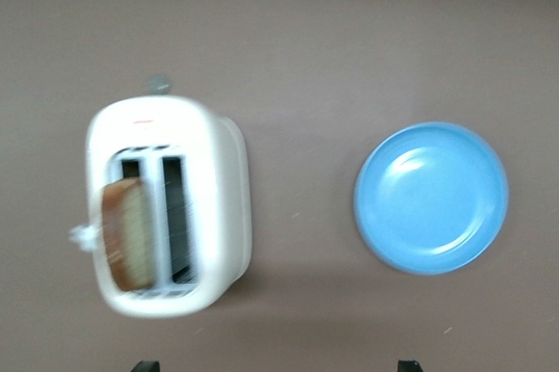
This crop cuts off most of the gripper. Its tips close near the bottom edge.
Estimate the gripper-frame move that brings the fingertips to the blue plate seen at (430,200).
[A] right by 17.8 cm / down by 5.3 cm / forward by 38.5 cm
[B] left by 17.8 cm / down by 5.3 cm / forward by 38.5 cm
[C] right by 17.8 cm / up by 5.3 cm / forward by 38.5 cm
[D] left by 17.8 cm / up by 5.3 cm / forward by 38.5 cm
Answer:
C
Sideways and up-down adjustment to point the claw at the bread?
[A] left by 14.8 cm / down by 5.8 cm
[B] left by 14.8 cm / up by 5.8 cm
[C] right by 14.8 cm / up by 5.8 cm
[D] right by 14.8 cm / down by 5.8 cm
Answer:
B
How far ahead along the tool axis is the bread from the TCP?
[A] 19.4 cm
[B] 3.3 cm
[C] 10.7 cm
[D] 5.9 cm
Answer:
A
